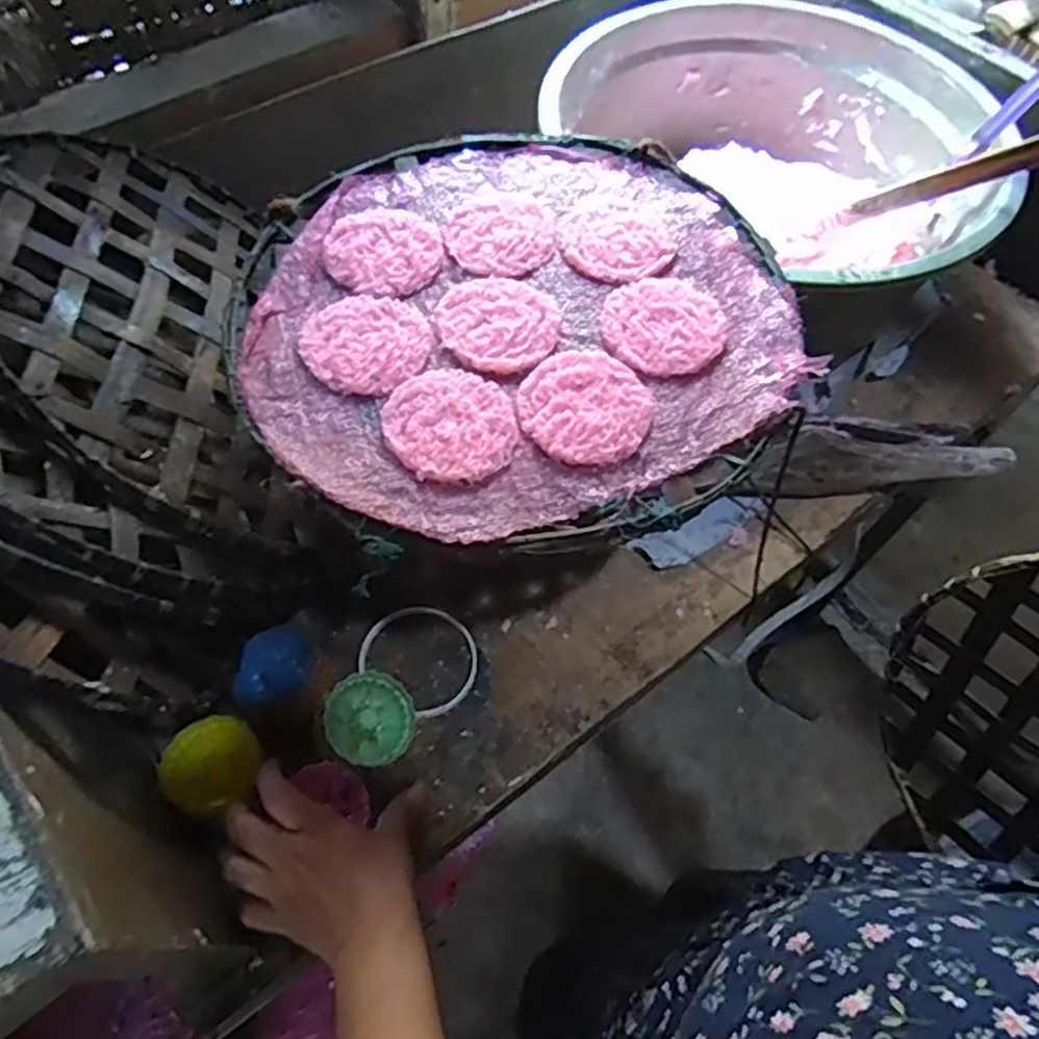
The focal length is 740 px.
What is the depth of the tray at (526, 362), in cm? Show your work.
Endpoints: (235, 362), (826, 362)
True size ≈ 38.2 cm
Size in the image = 826 − 235 = 591 px
Depth = focal length × true size ÷ size in the image = 740 × 38.2 ÷ 591 = 47.8 cm
